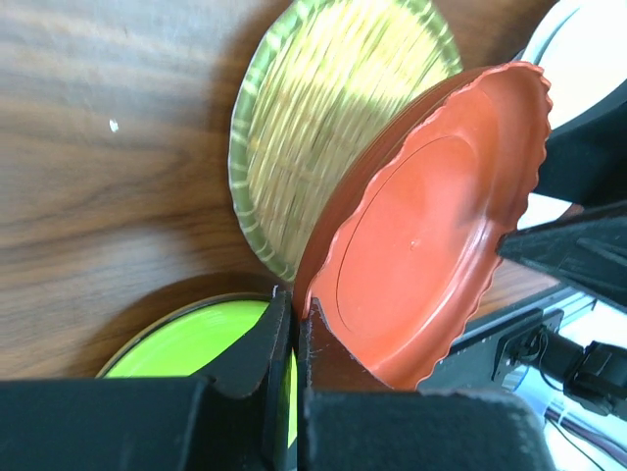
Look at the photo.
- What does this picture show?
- It shows a gripper holding an orange-red dish with a wavy rim above a wooden surface with other round dishes on it.
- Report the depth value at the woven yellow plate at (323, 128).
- About 21.0 centimetres.
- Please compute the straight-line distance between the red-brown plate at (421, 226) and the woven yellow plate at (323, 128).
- About 7.7 centimetres.
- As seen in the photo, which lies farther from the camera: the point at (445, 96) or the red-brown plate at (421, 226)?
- The red-brown plate at (421, 226).
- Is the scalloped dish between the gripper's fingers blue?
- No, the scalloped dish is orange-red.
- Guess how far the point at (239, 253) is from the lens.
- About 22.0 centimetres.
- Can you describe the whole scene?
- A black gripper holds a tilted orange-red dish over a brown wood-grain surface. A woven yellow-green plate and a bright green dish lie below it, and something white is partly visible at the top right. Other black equipment and cables can be seen along the right side.
